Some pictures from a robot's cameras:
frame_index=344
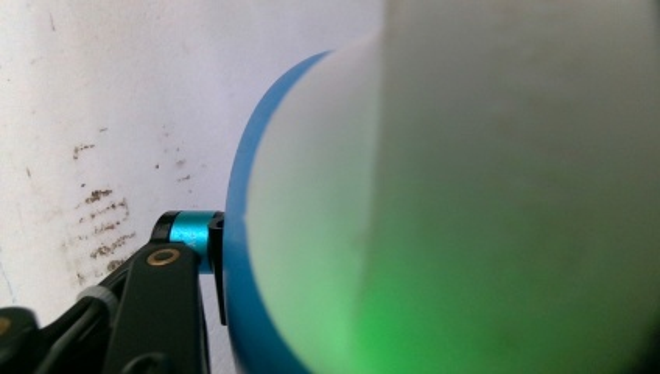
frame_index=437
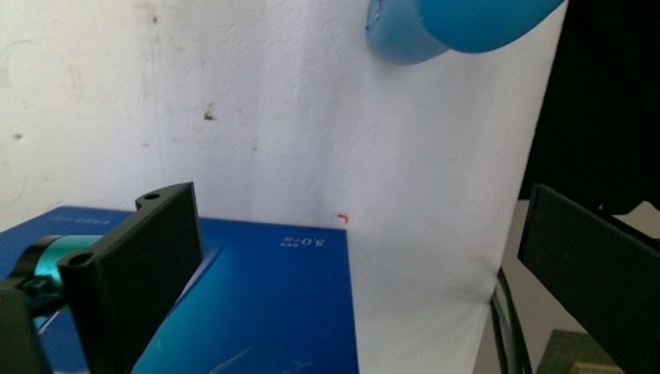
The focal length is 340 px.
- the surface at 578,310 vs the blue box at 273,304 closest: surface at 578,310
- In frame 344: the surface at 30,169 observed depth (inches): 8.4
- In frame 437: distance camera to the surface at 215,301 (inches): 7.4
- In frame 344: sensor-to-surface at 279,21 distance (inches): 9.5
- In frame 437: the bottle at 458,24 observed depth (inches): 4.2
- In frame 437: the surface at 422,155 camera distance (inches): 10.8
